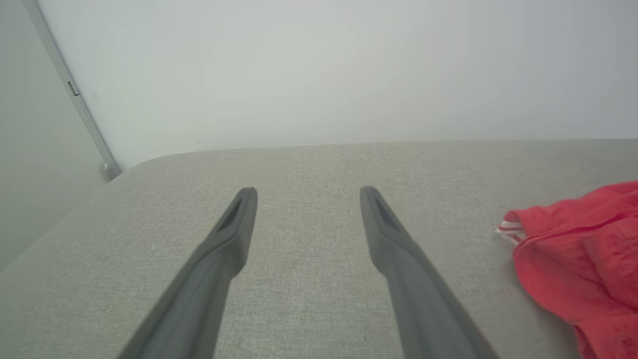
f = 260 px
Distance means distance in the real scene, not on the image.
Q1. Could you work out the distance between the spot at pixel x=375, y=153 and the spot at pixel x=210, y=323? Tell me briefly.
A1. Looks like 38.5 centimetres.

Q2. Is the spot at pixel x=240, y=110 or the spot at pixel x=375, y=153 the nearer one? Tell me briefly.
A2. That's the spot at pixel x=375, y=153.

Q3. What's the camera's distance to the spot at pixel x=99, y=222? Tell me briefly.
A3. About 33.0 centimetres from the camera.

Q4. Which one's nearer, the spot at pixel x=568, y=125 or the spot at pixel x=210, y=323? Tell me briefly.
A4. The nearer one is the spot at pixel x=210, y=323.

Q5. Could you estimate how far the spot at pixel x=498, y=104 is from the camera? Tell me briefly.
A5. Maybe 60.3 centimetres.

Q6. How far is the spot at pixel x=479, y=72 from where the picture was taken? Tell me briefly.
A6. Looks like 56.9 centimetres.

